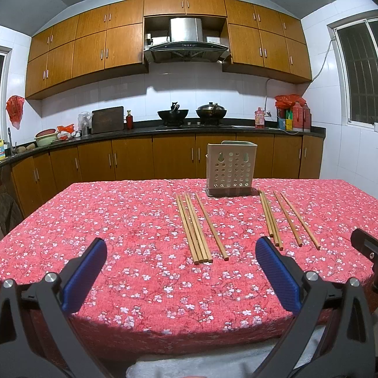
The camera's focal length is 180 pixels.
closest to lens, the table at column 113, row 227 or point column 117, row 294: Point column 117, row 294.
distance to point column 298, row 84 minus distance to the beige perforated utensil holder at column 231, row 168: 1.370 m.
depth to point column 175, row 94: 1.880 m.
